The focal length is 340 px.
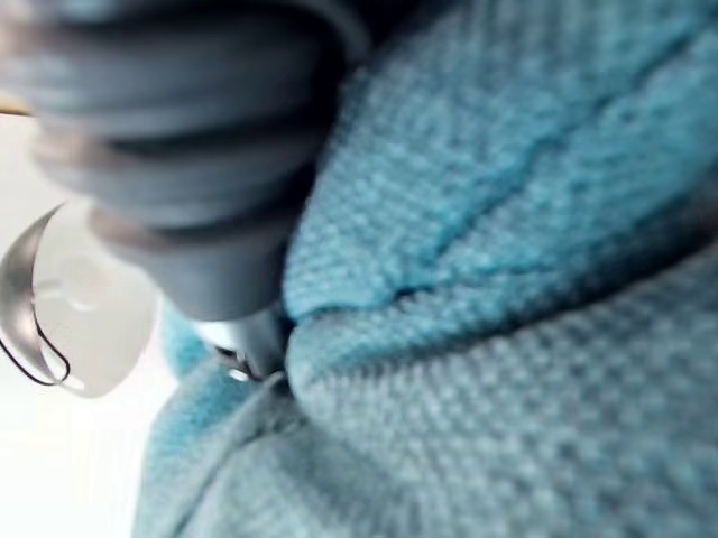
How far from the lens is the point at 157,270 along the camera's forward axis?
0.082 m

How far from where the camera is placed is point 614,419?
0.149 feet

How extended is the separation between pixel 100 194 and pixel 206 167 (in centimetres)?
2.3

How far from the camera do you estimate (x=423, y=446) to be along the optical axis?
2.41 inches

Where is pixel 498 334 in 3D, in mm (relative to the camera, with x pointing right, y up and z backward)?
(27, -10, -61)

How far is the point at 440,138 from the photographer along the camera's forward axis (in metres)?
0.051

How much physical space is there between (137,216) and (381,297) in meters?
0.055

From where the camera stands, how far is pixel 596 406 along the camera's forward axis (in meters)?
0.047

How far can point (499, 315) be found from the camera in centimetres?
6.2

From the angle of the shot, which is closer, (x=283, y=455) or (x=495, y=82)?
(x=495, y=82)

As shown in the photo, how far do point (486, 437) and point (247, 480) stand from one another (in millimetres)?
60

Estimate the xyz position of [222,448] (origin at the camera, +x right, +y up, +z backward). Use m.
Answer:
(-0.036, -0.048, -0.097)

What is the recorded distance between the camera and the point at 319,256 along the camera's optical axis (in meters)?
0.072

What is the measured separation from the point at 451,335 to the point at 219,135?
0.057 metres

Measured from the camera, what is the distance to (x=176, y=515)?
97 millimetres
